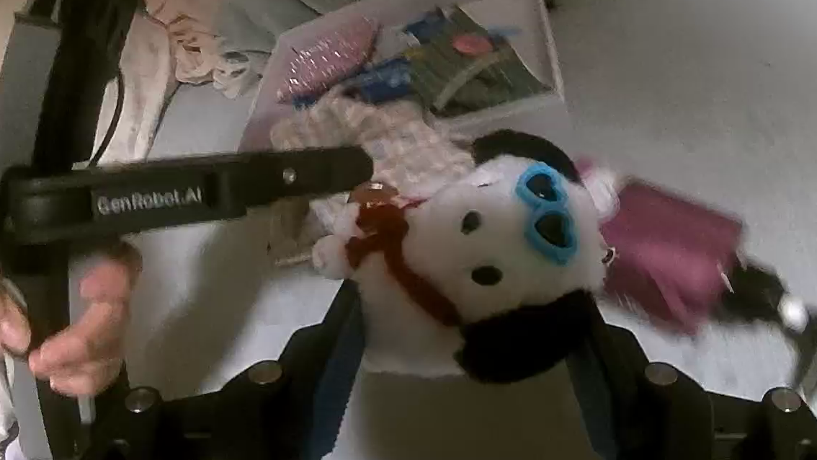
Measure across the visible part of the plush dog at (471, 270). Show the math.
Actual size ≈ 6.2 cm
Edge pixels: (365, 313), (597, 220)
Size in pixels = √((597 - 365)² + (313 - 220)²) = 250 px
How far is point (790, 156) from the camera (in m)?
0.195
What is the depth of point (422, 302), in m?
0.101
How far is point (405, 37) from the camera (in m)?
0.399
